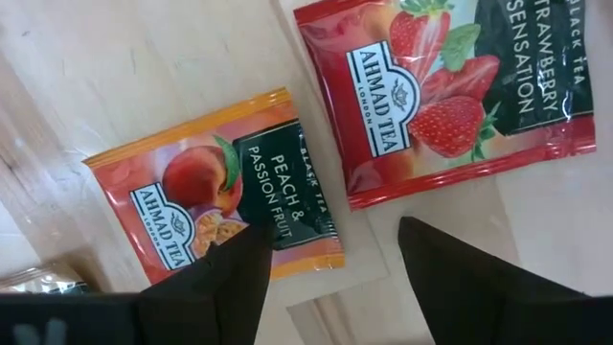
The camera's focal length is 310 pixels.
**If this photo were flipped upside down, would the strawberry sachet seen at x=442, y=89 appear below the peach sachet seen at x=222, y=204?**
Yes.

**After a vertical flip (top swapped with bottom), which half of the image would the strawberry sachet seen at x=442, y=89 be in, left or right?**
Right.

**If this shot were displayed mirrored, like a selfie preview, is the strawberry sachet seen at x=442, y=89 on the left or right of the peach sachet seen at x=222, y=204?**
Left.

